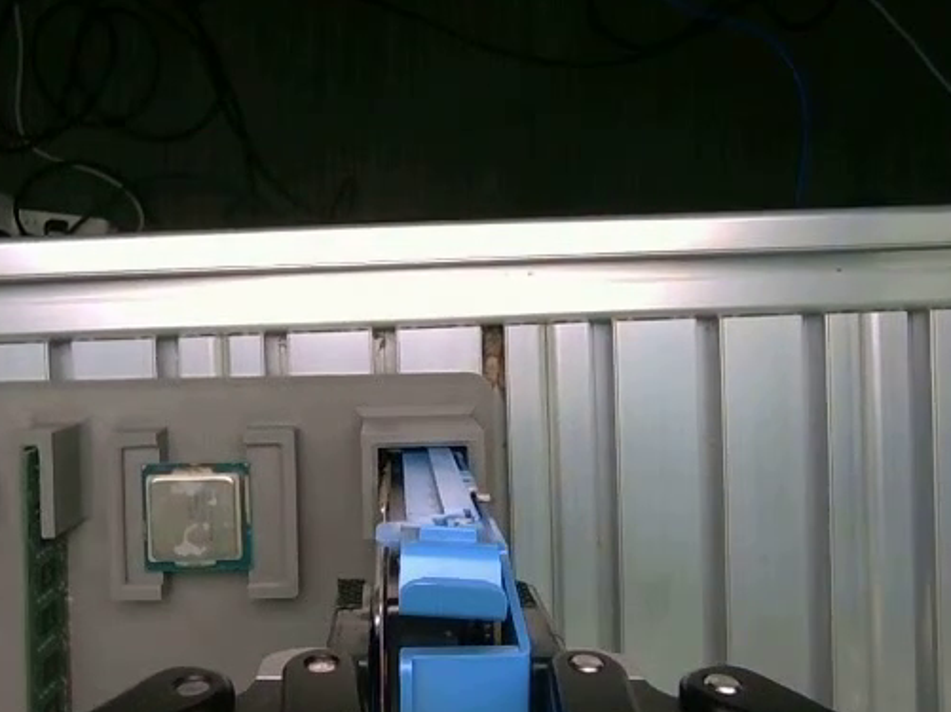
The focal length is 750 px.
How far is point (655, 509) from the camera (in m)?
0.279
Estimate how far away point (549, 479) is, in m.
0.278
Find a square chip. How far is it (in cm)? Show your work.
Pixel: (198, 511)
Endpoints: (195, 466), (198, 569)
Size in the image = sqrt((198 - 195)^2 + (569 - 466)^2) = 103 px
Actual size: about 3.5 cm
Distance = focal length * actual size / size in the image = 750 * 3.5 / 103 = 25.5 cm
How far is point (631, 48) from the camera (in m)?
1.116
